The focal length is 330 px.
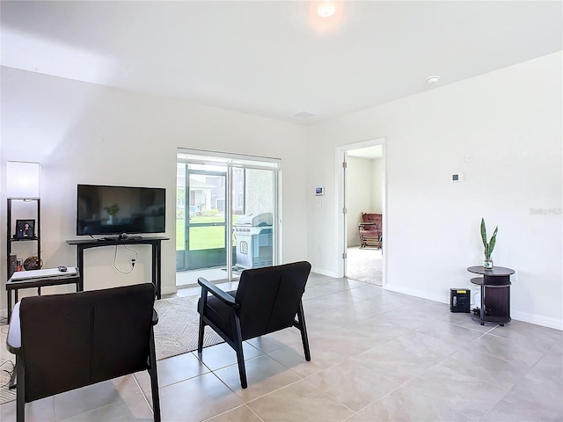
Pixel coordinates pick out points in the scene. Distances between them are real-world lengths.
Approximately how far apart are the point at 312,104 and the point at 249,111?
1077 mm

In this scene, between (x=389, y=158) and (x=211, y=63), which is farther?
(x=389, y=158)

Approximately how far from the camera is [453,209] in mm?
4129

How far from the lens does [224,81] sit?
399cm

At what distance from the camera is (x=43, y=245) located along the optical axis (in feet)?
12.7

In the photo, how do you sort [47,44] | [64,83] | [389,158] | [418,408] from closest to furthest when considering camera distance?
[418,408], [47,44], [64,83], [389,158]

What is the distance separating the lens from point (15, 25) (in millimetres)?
2773

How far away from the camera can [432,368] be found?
8.30 feet

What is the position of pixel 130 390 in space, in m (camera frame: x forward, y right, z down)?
(2.24, -1.04, 1.24)

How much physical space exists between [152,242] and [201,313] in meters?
1.81

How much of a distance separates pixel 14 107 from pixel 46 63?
65 centimetres

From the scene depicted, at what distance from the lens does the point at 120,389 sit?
226cm

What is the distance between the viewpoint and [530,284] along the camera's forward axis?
3492 mm

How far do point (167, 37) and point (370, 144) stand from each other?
3320mm

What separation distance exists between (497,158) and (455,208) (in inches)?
29.3

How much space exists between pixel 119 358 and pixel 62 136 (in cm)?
325

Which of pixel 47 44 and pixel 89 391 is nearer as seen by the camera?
pixel 89 391

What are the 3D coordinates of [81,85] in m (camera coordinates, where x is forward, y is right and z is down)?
(4.06, -2.50, -1.56)

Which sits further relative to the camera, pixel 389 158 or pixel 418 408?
pixel 389 158

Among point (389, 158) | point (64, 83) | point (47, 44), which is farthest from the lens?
point (389, 158)

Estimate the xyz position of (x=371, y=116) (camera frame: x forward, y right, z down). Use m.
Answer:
(5.07, 1.41, -1.48)

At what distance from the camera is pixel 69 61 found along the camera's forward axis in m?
3.47

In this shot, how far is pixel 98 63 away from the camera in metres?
3.53
